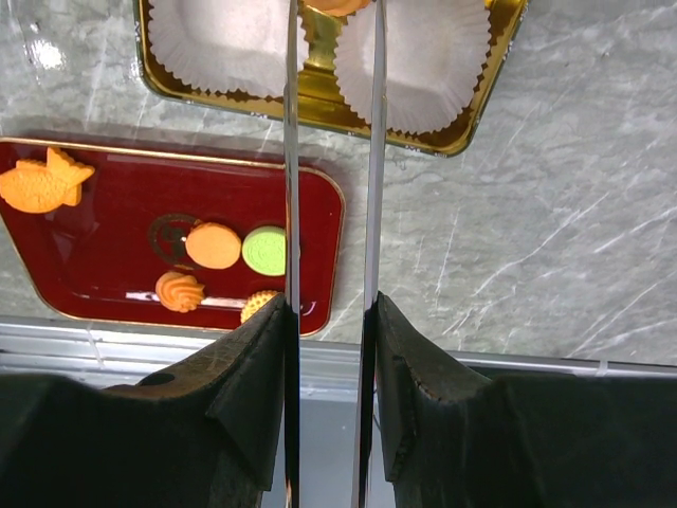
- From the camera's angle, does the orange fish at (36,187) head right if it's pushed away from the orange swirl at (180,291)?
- No
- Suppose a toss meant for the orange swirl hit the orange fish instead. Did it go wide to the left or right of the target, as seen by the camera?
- Left
